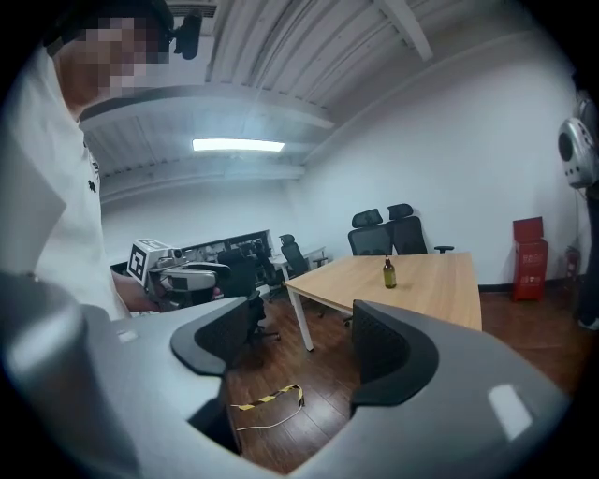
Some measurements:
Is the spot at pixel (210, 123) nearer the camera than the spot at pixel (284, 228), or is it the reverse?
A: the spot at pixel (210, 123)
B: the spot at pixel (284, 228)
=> A
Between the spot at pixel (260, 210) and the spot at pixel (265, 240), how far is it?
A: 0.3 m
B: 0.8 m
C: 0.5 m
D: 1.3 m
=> C
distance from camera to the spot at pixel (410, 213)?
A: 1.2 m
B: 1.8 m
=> A
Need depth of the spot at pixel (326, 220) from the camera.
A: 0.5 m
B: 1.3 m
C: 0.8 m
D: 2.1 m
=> D
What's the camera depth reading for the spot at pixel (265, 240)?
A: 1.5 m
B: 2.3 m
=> B
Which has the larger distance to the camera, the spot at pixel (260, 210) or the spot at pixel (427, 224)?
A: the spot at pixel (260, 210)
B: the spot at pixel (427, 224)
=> A
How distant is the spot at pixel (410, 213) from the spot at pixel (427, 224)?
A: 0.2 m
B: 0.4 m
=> A
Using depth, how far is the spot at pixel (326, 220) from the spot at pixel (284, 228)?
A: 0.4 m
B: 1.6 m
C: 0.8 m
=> C
